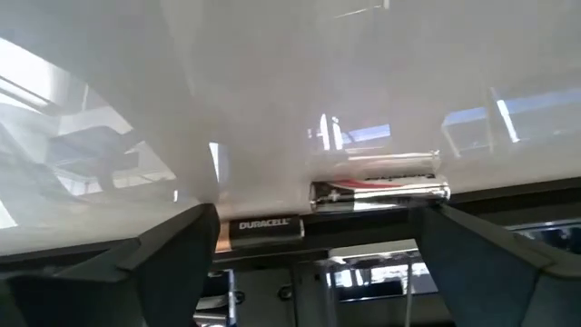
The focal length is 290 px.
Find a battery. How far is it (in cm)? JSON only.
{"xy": [402, 191], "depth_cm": 9.3}
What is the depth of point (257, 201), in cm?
10.4
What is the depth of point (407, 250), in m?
0.118
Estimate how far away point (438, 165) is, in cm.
9.1
